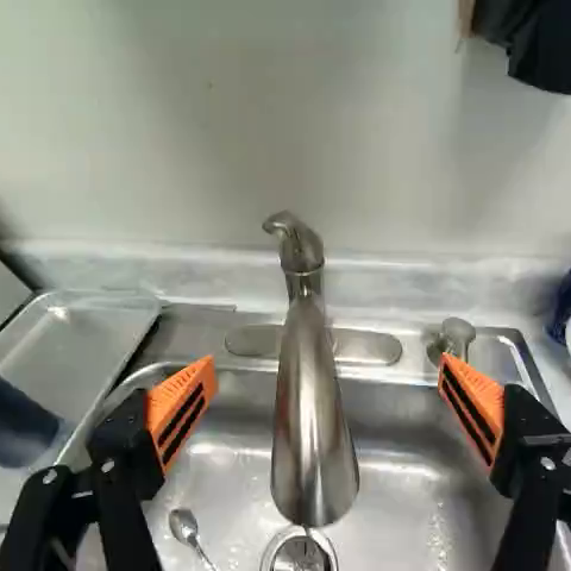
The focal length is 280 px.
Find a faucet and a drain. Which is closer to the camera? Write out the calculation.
Faucet: pixel (311, 441), depth ≈ 15.1 cm
Drain: pixel (299, 552), depth ≈ 42.3 cm
Comparison: 15.1 < 42.3
Closer to the camera: faucet
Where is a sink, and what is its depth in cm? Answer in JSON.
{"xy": [386, 476], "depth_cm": 47.8}
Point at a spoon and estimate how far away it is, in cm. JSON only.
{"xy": [186, 527], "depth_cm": 43.2}
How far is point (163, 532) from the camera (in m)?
0.43
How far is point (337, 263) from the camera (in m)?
0.42
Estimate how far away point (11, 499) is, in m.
0.29
